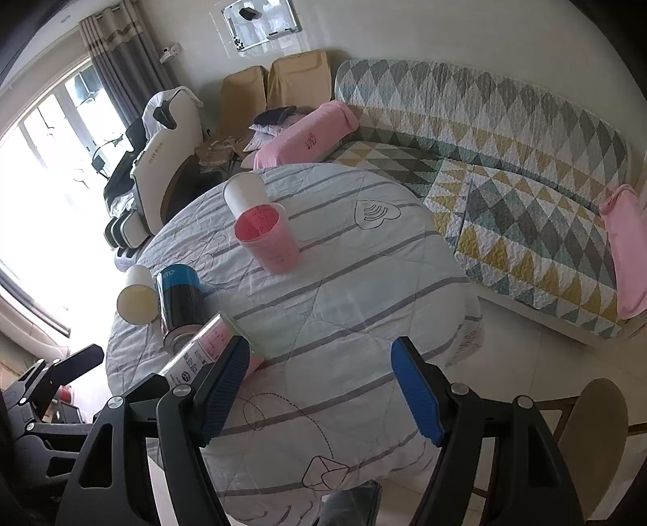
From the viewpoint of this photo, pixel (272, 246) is 273 mm away.
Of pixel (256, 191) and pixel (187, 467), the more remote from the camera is pixel (256, 191).
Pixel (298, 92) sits 1249 mm from the camera.
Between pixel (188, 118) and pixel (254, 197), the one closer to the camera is pixel (254, 197).
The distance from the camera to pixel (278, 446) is 191 mm.
